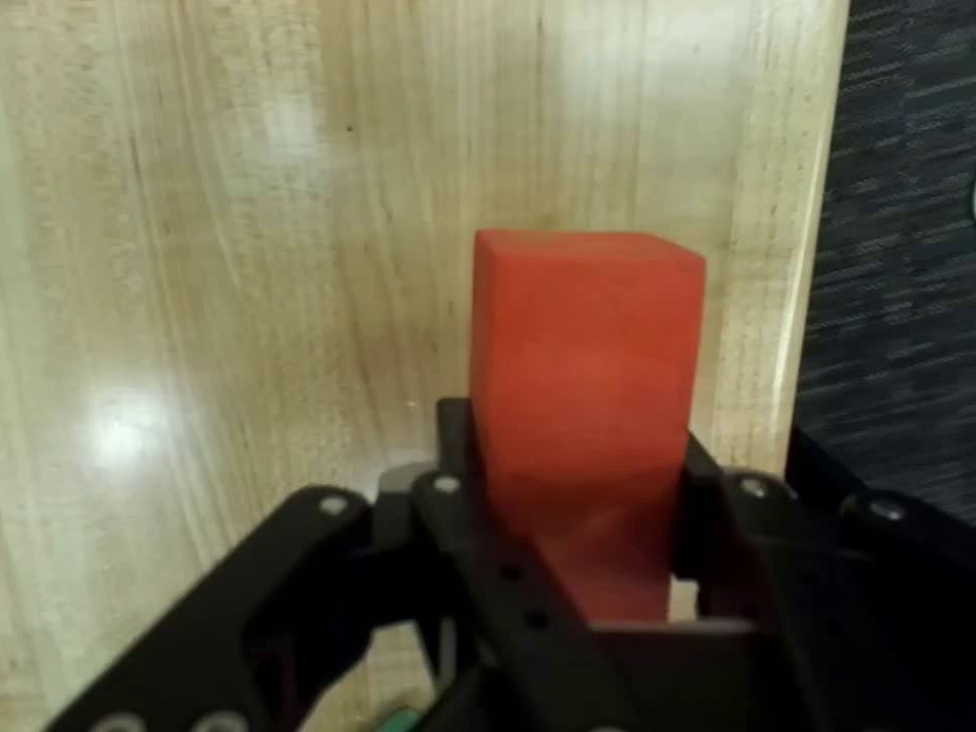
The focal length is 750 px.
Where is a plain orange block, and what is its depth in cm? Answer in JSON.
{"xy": [586, 311], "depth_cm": 13.1}
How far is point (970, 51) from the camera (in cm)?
113.4
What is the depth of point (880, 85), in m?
1.152
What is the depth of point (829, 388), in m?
1.314
